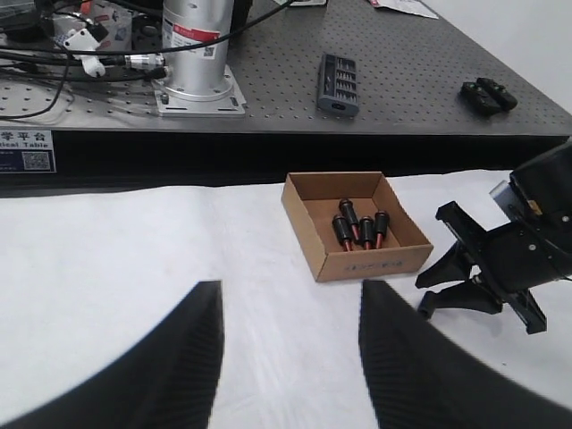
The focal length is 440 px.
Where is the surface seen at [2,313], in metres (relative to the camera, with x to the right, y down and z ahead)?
(-0.269, 0.112, 0.422)

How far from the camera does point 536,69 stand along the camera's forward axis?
3.321 feet

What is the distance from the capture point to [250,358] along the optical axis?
441 millimetres

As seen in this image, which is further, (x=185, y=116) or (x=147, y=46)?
(x=147, y=46)

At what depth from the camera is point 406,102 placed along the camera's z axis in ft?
2.681

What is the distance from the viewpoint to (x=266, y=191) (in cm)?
63.2

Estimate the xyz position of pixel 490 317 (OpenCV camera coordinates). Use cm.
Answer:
(25.0, 15.0, 54.7)

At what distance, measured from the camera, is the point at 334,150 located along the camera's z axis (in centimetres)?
71.1

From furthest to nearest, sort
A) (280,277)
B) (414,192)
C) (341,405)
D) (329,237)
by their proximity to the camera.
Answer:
(414,192), (329,237), (280,277), (341,405)

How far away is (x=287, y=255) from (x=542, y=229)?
11.00 inches

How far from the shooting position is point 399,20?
1.181 metres

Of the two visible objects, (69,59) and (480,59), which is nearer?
(69,59)

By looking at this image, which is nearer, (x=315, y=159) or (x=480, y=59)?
(x=315, y=159)

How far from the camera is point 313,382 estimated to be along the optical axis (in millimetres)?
436

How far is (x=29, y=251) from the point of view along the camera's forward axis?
1.568ft

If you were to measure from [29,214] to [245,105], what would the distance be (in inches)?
13.09

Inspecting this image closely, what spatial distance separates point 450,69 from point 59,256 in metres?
0.861

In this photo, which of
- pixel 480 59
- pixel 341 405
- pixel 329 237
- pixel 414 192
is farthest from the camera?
pixel 480 59

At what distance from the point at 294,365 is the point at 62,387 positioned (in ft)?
0.691

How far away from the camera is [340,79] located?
2.537ft

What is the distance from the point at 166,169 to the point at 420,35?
794 mm

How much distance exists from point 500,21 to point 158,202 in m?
0.969

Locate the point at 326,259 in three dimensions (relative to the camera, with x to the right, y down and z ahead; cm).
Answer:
(4.5, 7.3, 49.7)
